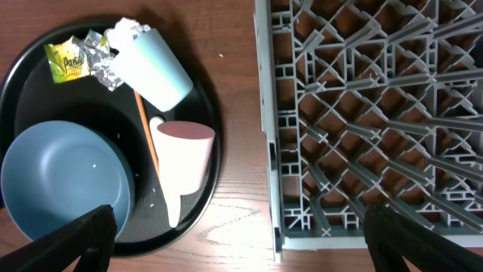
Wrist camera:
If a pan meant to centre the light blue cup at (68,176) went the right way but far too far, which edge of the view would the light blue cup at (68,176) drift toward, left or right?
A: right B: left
A
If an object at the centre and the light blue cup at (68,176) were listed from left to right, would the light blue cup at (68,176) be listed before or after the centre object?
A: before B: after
A
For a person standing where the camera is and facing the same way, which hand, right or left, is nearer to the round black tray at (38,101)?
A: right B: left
B
